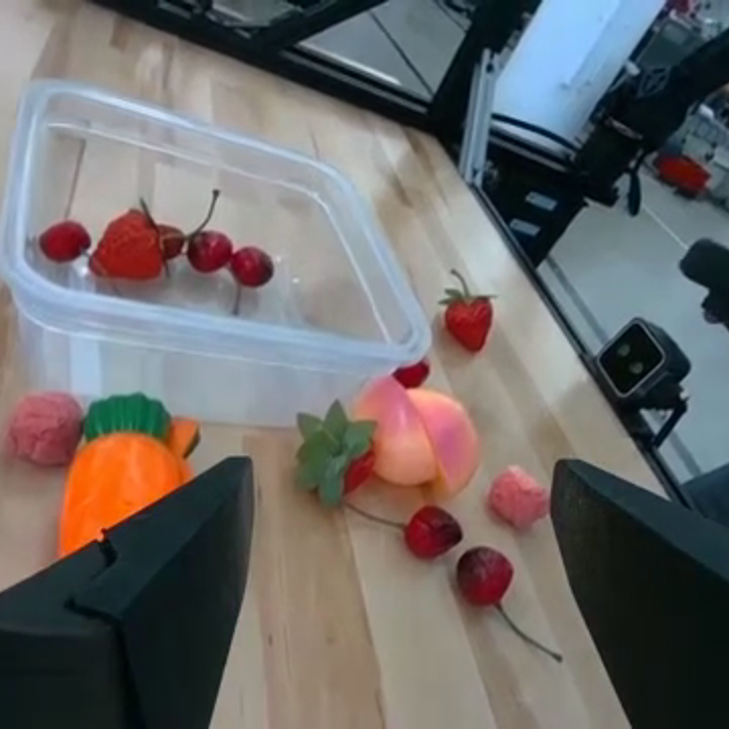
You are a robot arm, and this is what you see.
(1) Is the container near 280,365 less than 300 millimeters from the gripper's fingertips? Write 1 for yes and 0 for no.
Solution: 1
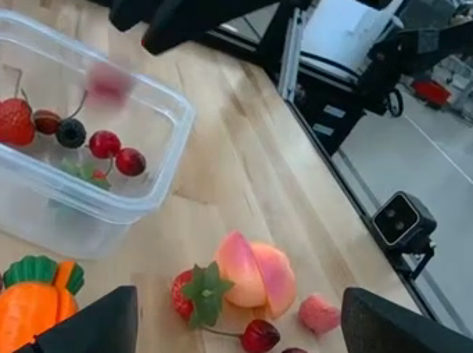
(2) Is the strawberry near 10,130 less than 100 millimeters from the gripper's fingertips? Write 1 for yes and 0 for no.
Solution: 0
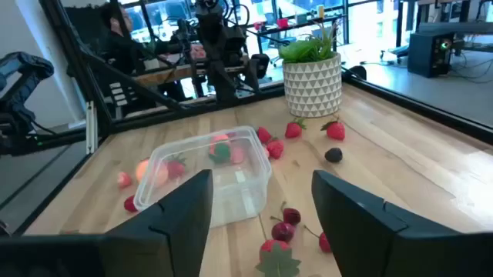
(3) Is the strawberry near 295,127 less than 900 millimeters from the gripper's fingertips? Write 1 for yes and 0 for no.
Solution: 1
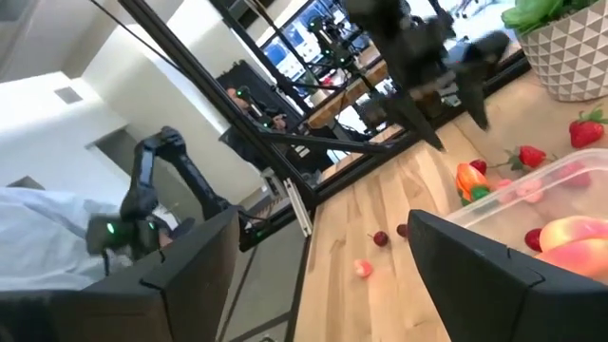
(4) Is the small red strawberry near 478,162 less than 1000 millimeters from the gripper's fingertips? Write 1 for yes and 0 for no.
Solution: 1
